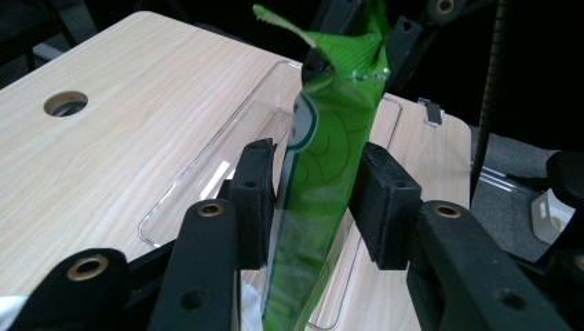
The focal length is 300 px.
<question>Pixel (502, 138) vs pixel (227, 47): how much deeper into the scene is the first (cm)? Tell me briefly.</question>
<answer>Around 86.4 centimeters, I think.</answer>
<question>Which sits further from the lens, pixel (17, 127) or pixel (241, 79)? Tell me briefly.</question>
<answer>Pixel (241, 79), I'd say.</answer>
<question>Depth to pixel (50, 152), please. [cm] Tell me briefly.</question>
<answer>33.2 centimeters, roughly.</answer>
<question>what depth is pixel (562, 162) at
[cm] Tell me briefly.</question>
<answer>35.6 centimeters, roughly.</answer>
